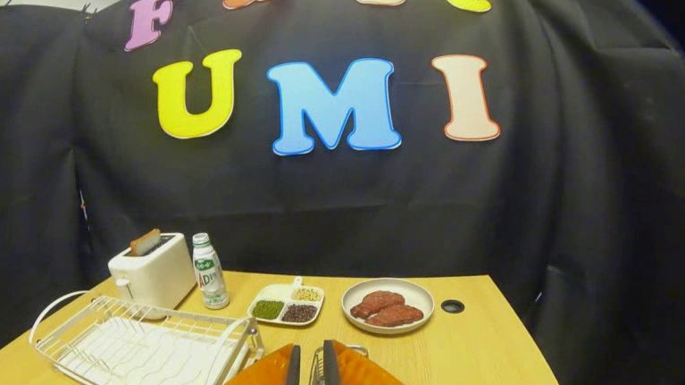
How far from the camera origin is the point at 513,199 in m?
0.773

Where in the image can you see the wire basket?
[318, 382]

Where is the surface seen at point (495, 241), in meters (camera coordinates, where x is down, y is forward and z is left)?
(0.155, 0.799, -0.471)

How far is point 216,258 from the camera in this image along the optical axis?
0.583 meters

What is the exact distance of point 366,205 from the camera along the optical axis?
80.0 cm

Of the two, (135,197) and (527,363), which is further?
(135,197)

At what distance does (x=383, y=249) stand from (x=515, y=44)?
87.7 centimetres

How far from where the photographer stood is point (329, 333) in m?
0.510

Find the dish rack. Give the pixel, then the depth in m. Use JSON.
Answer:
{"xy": [144, 348], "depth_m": 0.380}

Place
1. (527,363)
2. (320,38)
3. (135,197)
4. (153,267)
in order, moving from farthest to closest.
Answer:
(135,197), (320,38), (153,267), (527,363)

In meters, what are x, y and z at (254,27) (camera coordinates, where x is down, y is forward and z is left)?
(-0.580, 0.716, 0.240)

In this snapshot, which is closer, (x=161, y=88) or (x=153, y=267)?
(x=153, y=267)

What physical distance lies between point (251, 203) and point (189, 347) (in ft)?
1.586

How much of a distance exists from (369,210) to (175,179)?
0.585 m

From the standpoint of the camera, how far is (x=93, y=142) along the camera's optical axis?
75.5 centimetres

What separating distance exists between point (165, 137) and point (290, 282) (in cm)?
62.4

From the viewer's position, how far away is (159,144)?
76.6 centimetres

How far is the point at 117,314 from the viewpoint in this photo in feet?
1.523

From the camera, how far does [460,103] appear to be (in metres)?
0.747
